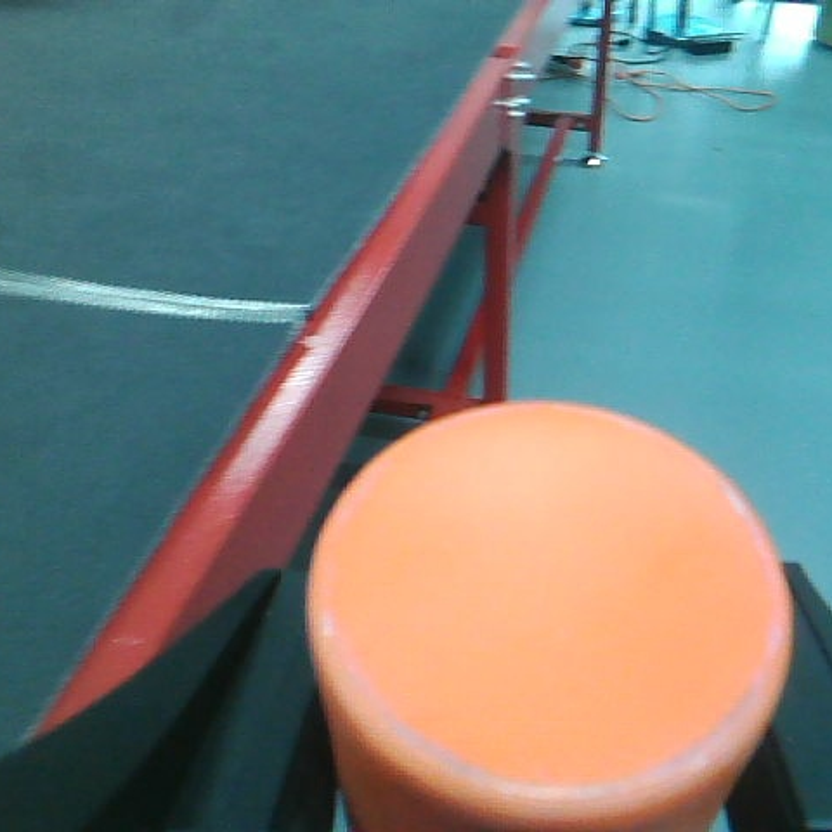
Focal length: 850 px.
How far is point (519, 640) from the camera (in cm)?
7.9
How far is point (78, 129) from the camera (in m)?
1.026
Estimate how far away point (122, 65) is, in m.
1.210
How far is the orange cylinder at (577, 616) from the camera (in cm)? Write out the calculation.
Actual size ≈ 4.7 cm
Endpoints: (307, 616), (793, 616)
Size in pixels = 793 - 307 = 486 px
Depth = focal length × actual size / size in pixels = 850 × 4.7 / 486 = 8.2 cm
